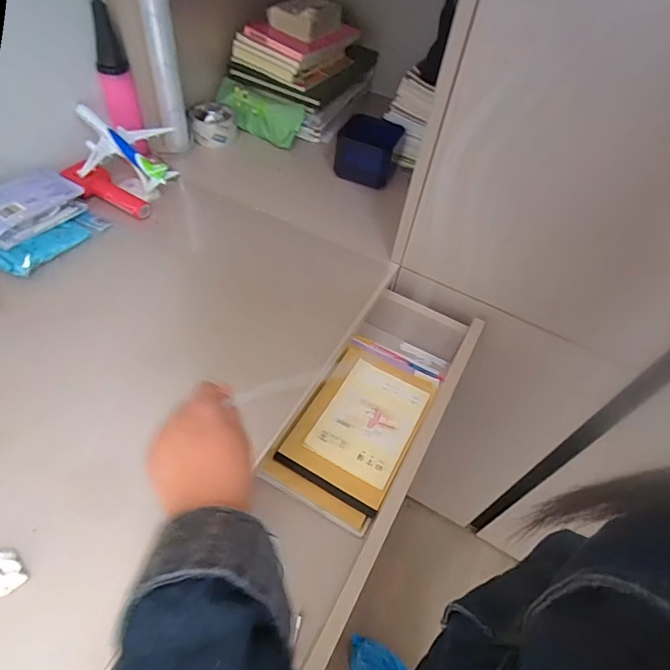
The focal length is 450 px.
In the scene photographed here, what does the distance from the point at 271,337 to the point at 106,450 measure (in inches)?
14.63

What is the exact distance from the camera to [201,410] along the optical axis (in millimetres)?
329

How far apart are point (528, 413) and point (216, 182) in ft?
2.42

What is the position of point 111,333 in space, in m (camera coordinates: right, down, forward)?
(-0.388, -0.002, 0.775)

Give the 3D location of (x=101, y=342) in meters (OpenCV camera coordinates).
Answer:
(-0.405, 0.013, 0.772)

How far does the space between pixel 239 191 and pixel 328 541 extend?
59.8 centimetres

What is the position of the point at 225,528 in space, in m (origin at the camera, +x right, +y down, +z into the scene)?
(-0.064, 0.114, 0.260)

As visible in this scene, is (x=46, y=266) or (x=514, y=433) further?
(x=514, y=433)

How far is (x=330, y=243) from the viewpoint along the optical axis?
771 mm

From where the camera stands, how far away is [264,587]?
0.790ft

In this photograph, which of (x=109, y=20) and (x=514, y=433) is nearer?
(x=109, y=20)

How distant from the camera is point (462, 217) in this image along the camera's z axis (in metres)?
0.61

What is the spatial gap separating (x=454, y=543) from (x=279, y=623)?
1.10 meters

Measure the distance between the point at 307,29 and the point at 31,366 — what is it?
2.604ft

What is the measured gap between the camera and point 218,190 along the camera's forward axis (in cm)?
80.7

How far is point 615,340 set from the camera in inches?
26.71

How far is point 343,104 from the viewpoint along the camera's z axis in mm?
949

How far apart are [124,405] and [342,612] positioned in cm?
57.3

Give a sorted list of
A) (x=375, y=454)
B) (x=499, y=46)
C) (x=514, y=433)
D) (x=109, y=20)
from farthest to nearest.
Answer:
1. (x=514, y=433)
2. (x=109, y=20)
3. (x=375, y=454)
4. (x=499, y=46)

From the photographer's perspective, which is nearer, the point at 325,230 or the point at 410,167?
the point at 325,230

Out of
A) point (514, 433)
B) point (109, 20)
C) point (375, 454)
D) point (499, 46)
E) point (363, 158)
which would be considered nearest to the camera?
point (499, 46)

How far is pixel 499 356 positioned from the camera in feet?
2.75

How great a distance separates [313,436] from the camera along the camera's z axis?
628mm
